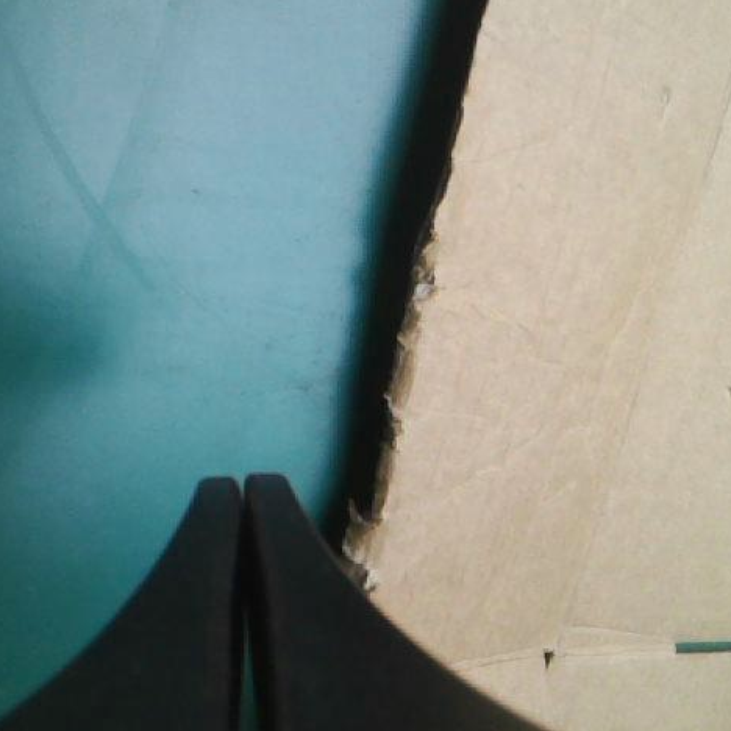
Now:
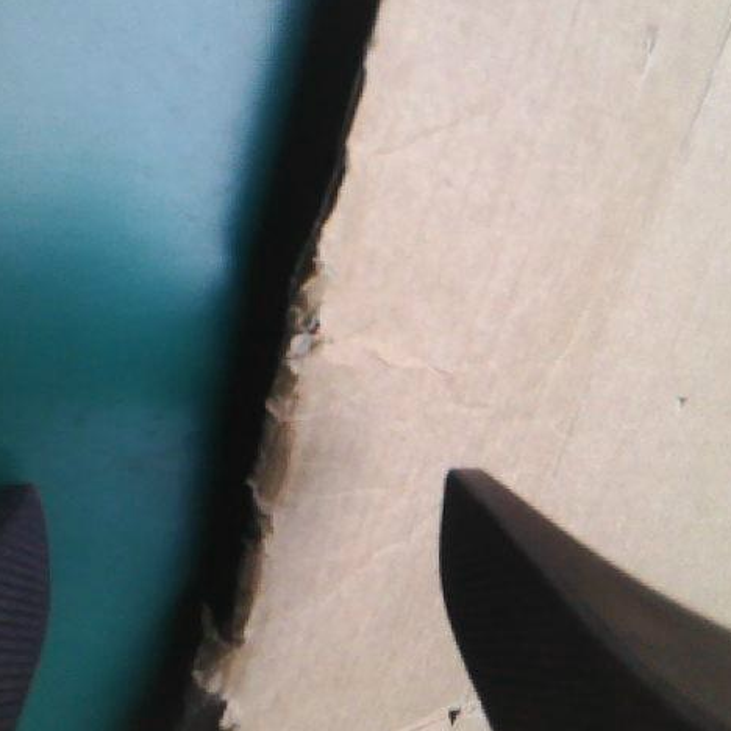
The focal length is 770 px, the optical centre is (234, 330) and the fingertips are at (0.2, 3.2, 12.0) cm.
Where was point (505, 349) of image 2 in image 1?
[572, 318]
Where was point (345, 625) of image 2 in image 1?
[456, 529]
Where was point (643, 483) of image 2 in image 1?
[705, 463]
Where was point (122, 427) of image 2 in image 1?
[295, 356]
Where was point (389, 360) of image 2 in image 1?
[484, 313]
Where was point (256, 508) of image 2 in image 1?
[391, 415]
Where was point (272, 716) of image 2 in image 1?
[402, 593]
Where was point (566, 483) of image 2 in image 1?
[633, 451]
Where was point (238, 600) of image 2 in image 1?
[376, 489]
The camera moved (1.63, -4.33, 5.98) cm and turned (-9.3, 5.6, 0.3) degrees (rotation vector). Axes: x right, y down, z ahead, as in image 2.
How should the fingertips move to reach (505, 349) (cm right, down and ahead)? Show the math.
In image 1: (572, 318)
Lens distortion: small
With the camera's turn undone = (572, 318) rotated by (9.3, -5.6, -0.3) degrees = (490, 193)
Shift in y = 193 − 349 = -156 px
Pixels from centre = 193 − 330 = -137 px
Depth = (focal length × move down − pixels from centre × move ahead) / shift = (770 × (-4.33) − (-137) × 5.98) / (-156) = (-3334.1 − (-819.26)) / (-156) = -2514.84 / (-156) = 16.1 cm
Right of the camera = (x − centre x) × depth / focal length = (505 − 234) × 16.1 / 770 = 5.7 cm
Down from the camera = (y − centre y) × depth / focal length = (349 − 330) × 16.1 / 770 = 0.4 cm
From the fingertips = (right, down, depth) − fingertips = (5.7, 0.4, 16.1) − (0.2, 3.2, 12.0) = (5.5, -2.8, 4.1) cm
Between the fingers? no
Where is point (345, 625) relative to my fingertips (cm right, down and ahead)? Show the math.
In image 1: (456, 529)
Lens distortion: small
With the camera's turn undone = (456, 529) rotated by (9.3, -5.6, -0.3) degrees = (372, 396)
Shift in y = 396 − 625 = -229 px
Pixels from centre = 396 − 330 = 66 px
Depth = (focal length × move down − pixels from centre × move ahead) / shift = (770 × (-4.33) − 66 × 5.98) / (-229) = (-3334.1 − 394.68) / (-229) = -3728.78 / (-229) = 16.3 cm
Right of the camera = (x − centre x) × depth / focal length = (345 − 234) × 16.3 / 770 = 2.3 cm
Down from the camera = (y − centre y) × depth / focal length = (625 − 330) × 16.3 / 770 = 6.2 cm
From the fingertips = (right, down, depth) − fingertips = (2.3, 6.2, 16.3) − (0.2, 3.2, 12.0) = (2.1, 3.0, 4.3) cm
Between the fingers? no
